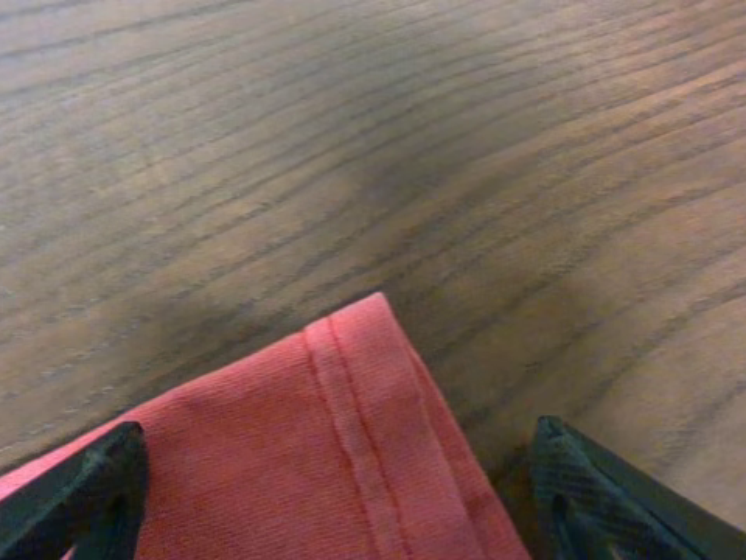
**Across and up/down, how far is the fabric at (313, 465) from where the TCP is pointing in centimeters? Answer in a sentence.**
Centering the claw on the fabric means moving it 0.4cm to the left and 0.3cm down.

